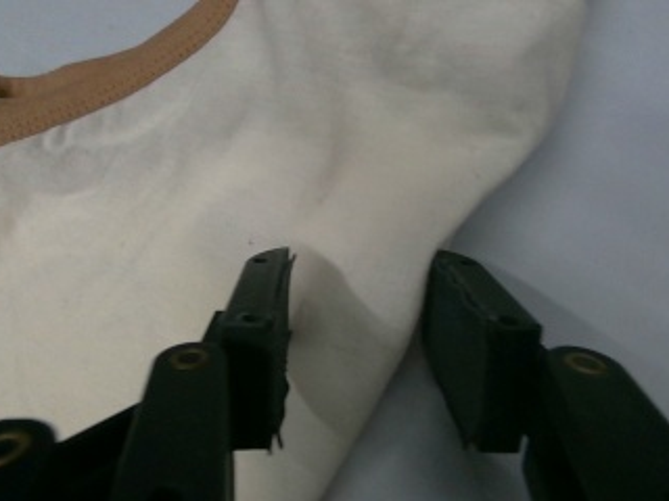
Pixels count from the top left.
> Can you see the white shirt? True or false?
true
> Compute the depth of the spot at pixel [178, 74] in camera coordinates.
around 13.2 centimeters
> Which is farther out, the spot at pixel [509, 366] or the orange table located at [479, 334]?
not in frame
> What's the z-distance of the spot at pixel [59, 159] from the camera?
around 12.6 centimeters
